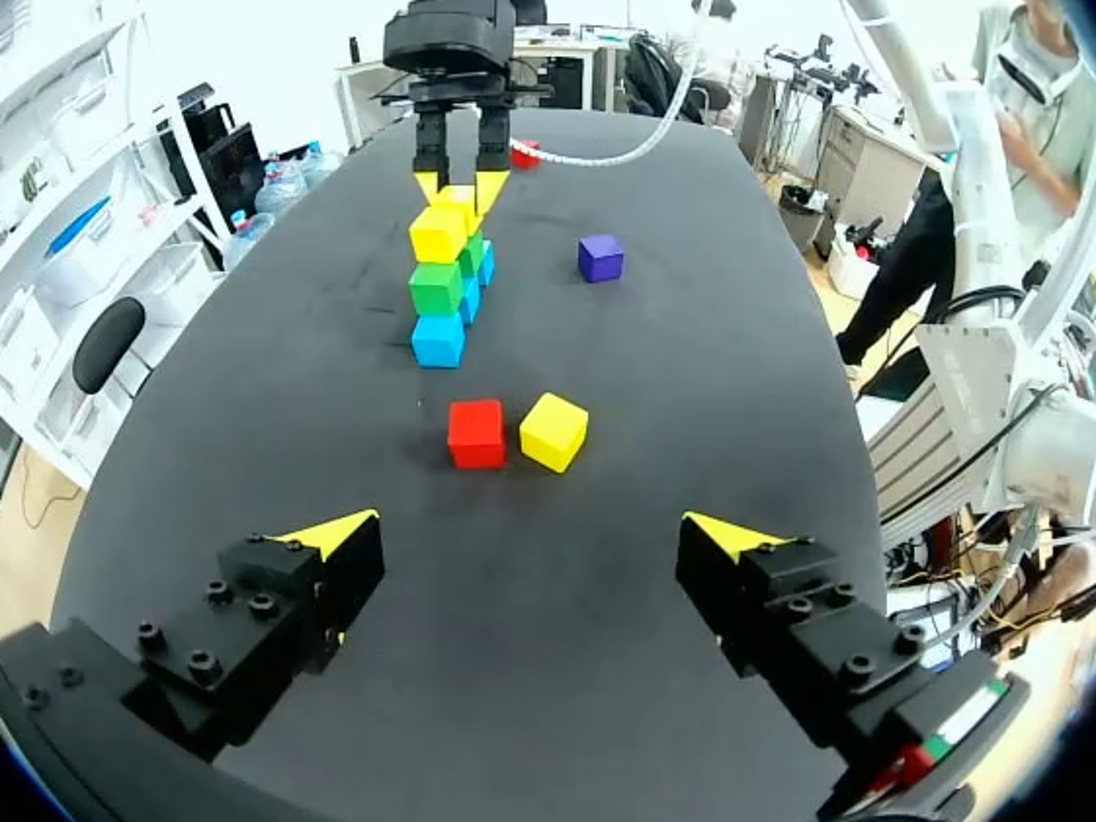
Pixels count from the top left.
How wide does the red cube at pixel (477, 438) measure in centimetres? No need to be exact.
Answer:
3
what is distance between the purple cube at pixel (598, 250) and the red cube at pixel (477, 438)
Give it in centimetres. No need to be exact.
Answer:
20
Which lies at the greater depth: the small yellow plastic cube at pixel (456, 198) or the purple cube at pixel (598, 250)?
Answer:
purple cube
